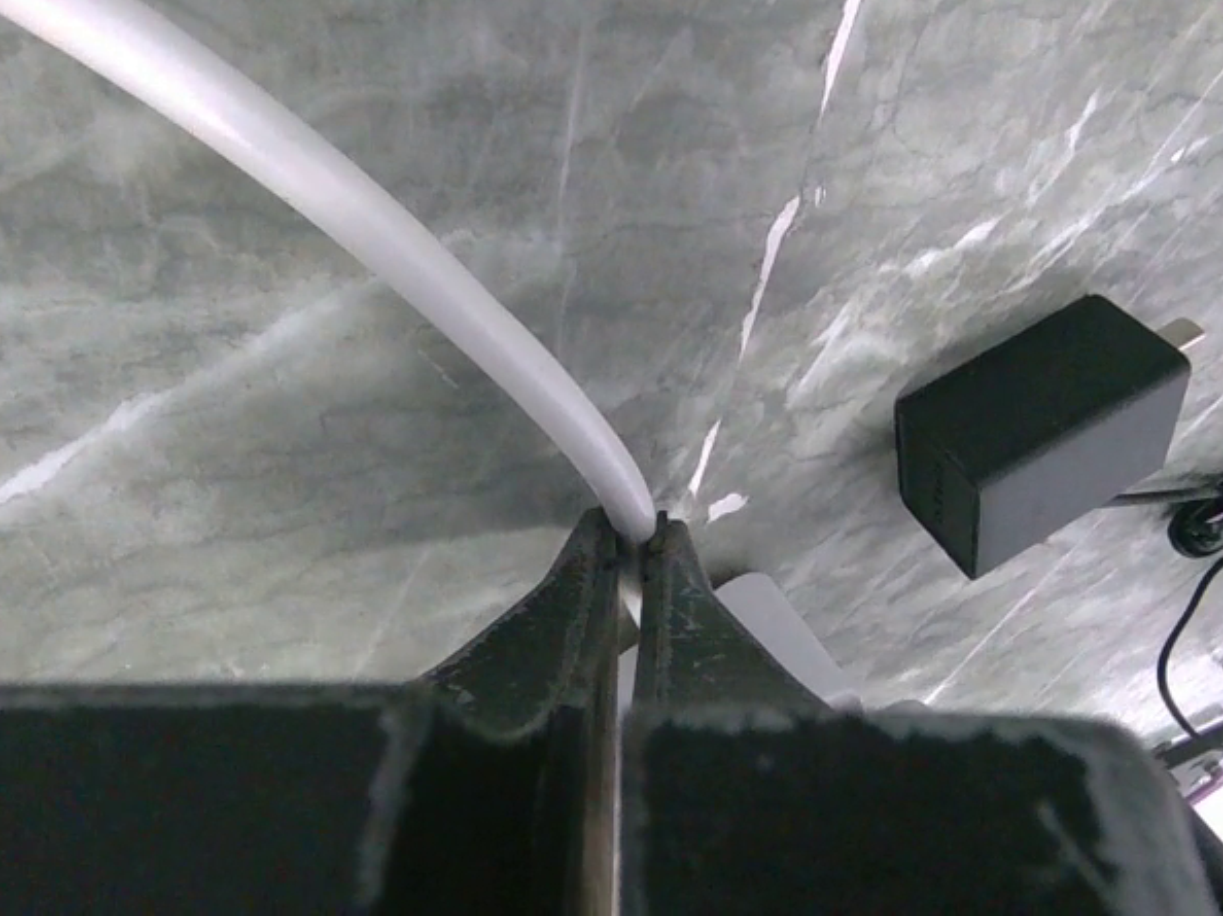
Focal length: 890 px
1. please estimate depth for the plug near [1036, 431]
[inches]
Roughly 6.2 in.
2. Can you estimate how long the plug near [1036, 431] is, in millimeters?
It comes to about 68 mm.
